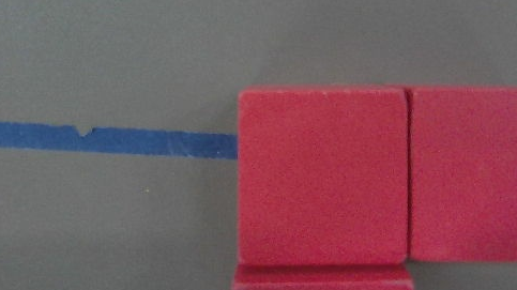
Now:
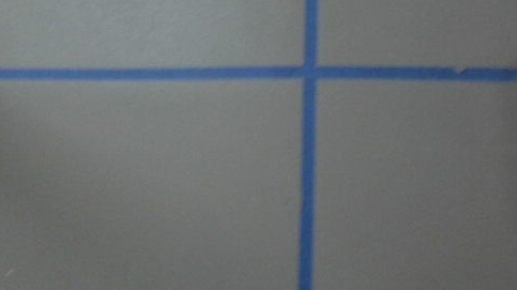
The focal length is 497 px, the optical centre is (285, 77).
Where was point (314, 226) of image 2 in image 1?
out of view
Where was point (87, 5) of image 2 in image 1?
out of view
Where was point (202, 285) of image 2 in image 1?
out of view
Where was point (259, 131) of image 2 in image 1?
out of view
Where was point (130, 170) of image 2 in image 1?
out of view
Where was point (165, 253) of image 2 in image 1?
out of view
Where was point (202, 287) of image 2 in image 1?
out of view
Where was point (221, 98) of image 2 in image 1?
out of view
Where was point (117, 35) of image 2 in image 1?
out of view
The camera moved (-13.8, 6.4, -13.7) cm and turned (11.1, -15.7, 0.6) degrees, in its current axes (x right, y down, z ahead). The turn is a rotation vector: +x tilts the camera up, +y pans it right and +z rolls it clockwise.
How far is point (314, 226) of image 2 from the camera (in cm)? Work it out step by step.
Same point in image 1: out of view, so can't triangulate
Depth by eye ~ 34.1 cm
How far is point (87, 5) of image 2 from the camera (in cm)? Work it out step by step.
Same point in image 1: out of view, so can't triangulate
Depth by eye ~ 41.9 cm
